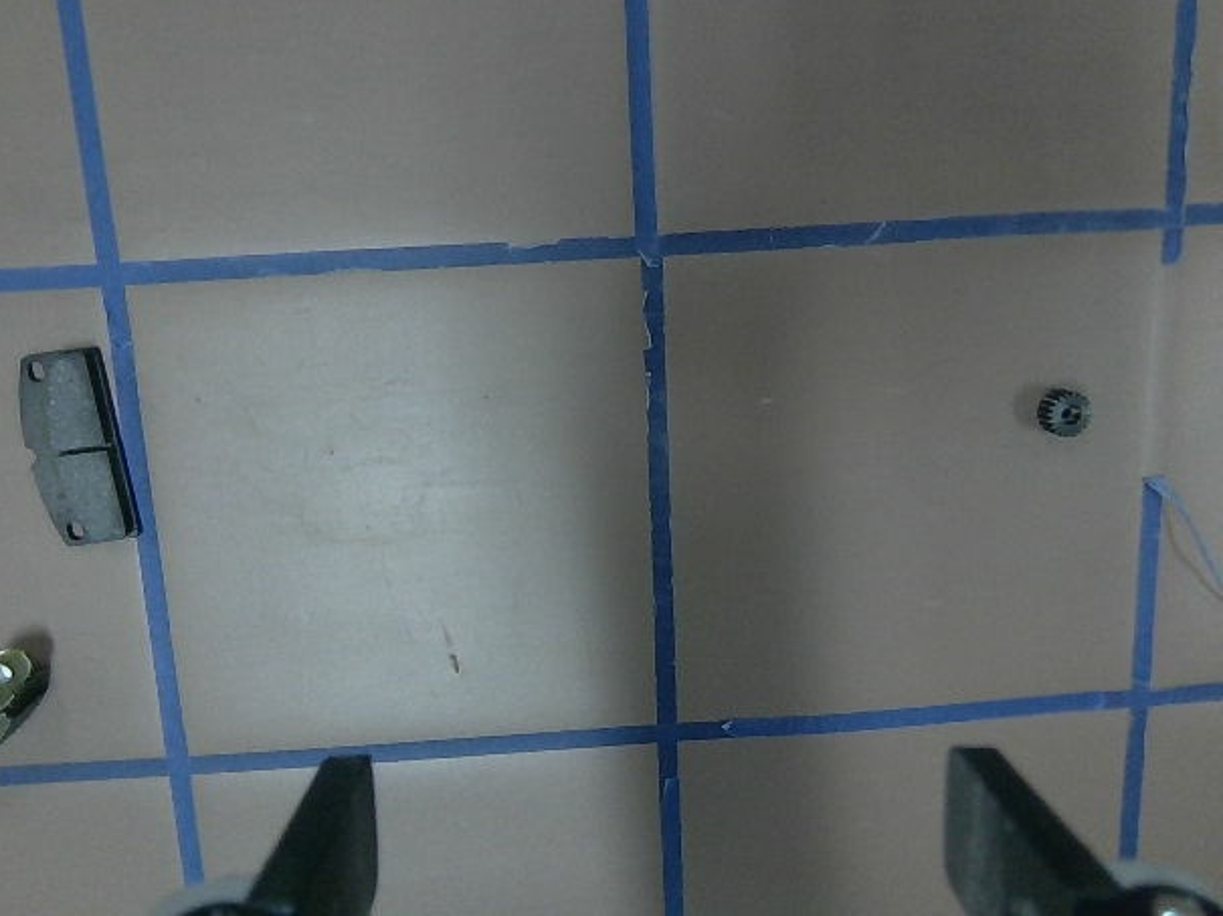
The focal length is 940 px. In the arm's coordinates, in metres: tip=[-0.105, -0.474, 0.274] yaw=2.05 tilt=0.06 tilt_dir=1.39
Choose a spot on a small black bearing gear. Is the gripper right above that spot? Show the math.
Small black bearing gear: pixel (1064, 411)
Going straight down, the gripper lands at: (584, 466)
Error right in the picture ~ 0.228 m
Error up in the picture ~ 0.021 m
Picture right, in the arm's axes = (cos(yaw), sin(yaw)) = (cos(2.05), sin(2.05)) = (-0.461, 0.887)
Picture up, in the arm's axes = (-sin(yaw), cos(yaw)) = (-0.887, -0.461)
Move = error right * picture right + error up * picture up = 0.228 * (-0.461, 0.887) + 0.021 * (-0.887, -0.461) = (-0.124, 0.193) m
Target = tip + move = (-0.105, -0.474) + (-0.124, 0.193) = (-0.229, -0.281) m
Length of the move = sqrt((-0.124)**2 + 0.193**2) = 0.229 m
Lined up (within 0.02 m)? 0.229 >= 0.02, so no
